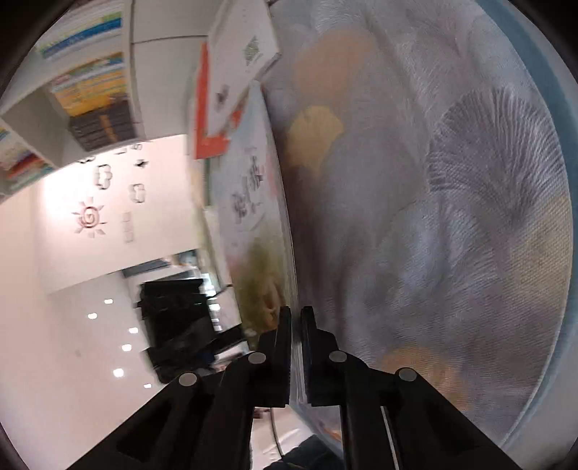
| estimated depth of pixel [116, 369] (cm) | 254 |
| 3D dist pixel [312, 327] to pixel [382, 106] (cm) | 10 |
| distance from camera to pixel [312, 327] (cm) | 10 |
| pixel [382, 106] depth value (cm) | 7 |
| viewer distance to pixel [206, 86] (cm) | 22 |
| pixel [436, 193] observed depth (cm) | 6 |
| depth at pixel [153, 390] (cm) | 313 |
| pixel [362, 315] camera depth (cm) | 11 |
